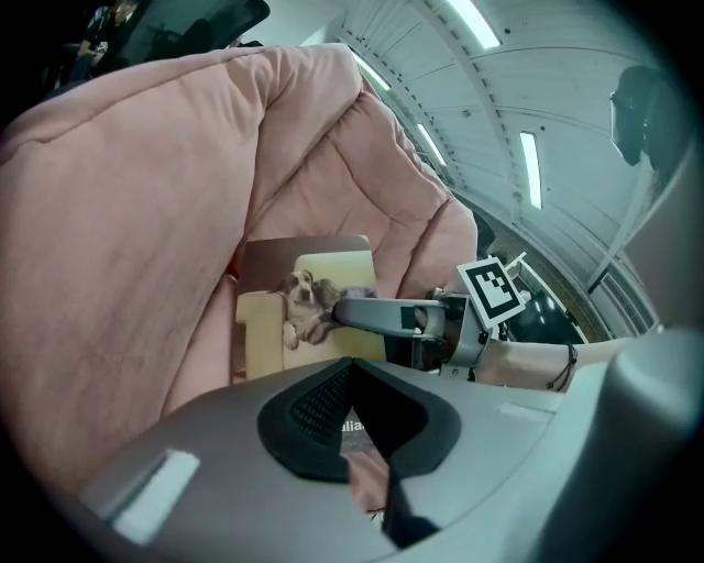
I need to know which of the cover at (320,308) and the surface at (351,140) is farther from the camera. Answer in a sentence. Between the cover at (320,308) and the surface at (351,140), the greater distance from the camera belongs to the surface at (351,140).
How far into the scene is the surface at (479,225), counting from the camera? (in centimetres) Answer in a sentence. The surface at (479,225) lies at roughly 101.3 centimetres from the camera.
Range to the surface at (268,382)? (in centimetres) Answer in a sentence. Seen from the camera, the surface at (268,382) lies at a depth of 7.2 centimetres.
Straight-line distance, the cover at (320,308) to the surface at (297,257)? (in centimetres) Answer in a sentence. The distance of the cover at (320,308) from the surface at (297,257) is about 5.8 centimetres.
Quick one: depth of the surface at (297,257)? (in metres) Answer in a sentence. The depth of the surface at (297,257) is 0.166 metres.
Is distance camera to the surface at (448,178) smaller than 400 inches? Yep.
